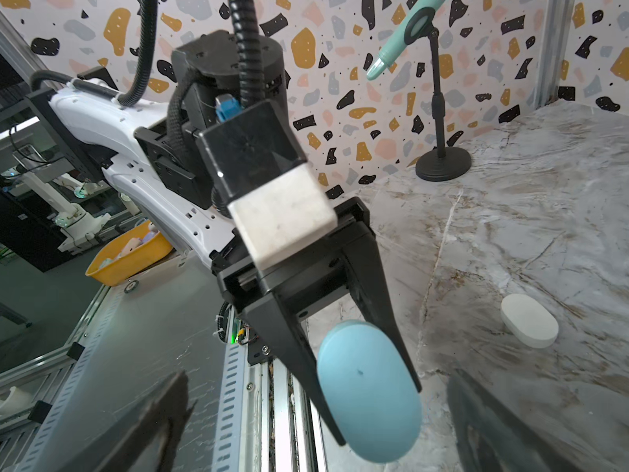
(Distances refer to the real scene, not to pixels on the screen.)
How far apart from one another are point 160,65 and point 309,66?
303 mm

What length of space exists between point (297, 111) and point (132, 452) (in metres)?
0.639

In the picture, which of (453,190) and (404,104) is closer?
(453,190)

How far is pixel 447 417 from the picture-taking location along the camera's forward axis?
28.6 cm

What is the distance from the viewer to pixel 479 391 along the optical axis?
80 millimetres

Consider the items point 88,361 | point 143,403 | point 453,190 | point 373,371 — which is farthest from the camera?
point 88,361

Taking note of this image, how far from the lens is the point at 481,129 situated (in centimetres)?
70.2

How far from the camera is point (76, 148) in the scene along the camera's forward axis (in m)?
0.338

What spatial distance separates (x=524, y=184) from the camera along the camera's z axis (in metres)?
0.476

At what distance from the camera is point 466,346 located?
32.7 cm

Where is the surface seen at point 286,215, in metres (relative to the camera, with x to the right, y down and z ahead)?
(-0.009, -0.006, 0.085)

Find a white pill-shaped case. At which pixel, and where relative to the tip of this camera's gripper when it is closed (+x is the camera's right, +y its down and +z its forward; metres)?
[529,320], offset (0.244, 0.040, 0.203)

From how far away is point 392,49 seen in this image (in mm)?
453

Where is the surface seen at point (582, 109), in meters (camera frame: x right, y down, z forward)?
(0.582, -0.255, 0.563)

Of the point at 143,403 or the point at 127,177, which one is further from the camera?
the point at 127,177

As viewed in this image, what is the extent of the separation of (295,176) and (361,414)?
0.101 m

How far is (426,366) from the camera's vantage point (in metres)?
0.328

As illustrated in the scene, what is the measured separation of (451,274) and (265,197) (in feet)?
1.303
